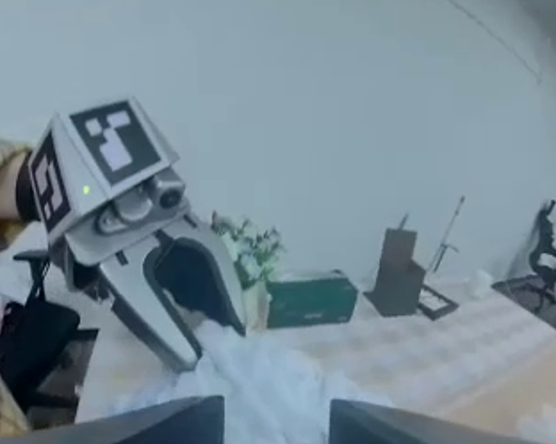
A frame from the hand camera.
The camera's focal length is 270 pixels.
> Along the viewing direction, how far away is the point at [496, 330]? Roughly is fine.
46cm.
> Along the viewing direction, how far away is the point at [89, 77]? Roughly is fine.
90cm.
> Along the viewing direction, how far away is the point at [130, 63]? Roughly is fine.
93cm.
